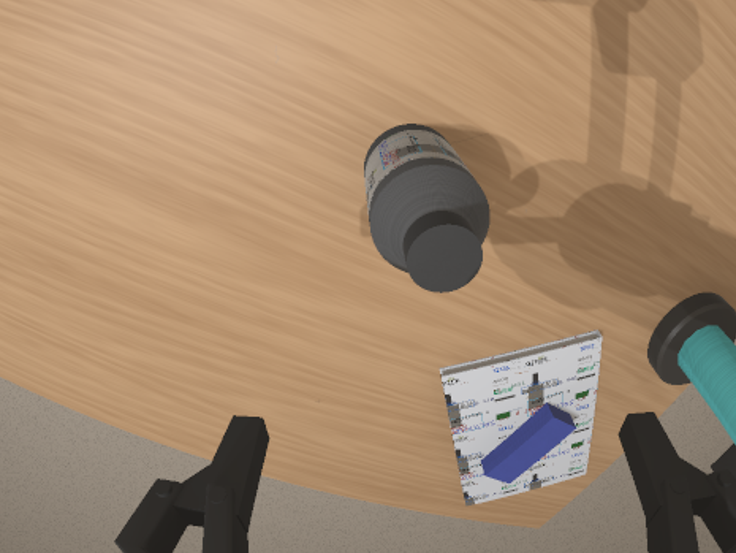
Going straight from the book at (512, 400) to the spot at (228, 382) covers 22.2 centimetres.
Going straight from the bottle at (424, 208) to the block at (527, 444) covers 27.2 centimetres.
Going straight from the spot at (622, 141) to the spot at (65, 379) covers 45.6 centimetres.
